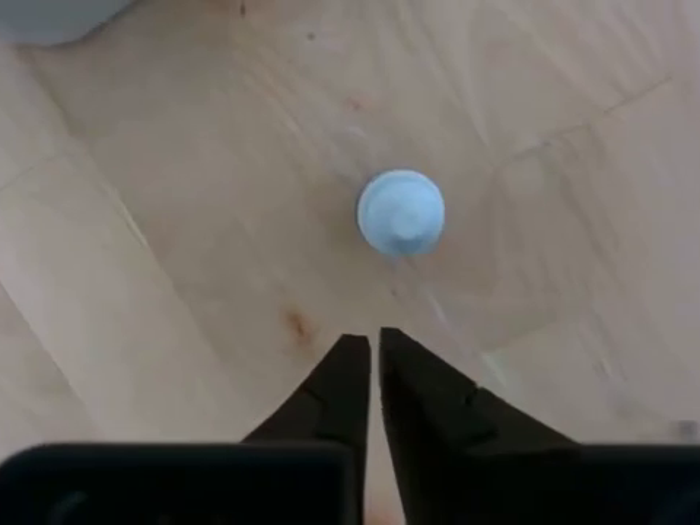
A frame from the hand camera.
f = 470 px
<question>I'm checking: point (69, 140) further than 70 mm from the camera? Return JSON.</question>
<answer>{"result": true}</answer>
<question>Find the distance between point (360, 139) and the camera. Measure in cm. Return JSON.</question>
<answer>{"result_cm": 12.2}</answer>
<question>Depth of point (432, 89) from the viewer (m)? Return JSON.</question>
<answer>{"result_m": 0.119}</answer>
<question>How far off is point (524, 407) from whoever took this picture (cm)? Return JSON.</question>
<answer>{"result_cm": 13.2}</answer>
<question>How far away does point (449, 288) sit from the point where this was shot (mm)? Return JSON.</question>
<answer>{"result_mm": 128}</answer>
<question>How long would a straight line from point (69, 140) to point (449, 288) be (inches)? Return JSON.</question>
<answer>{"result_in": 4.4}</answer>
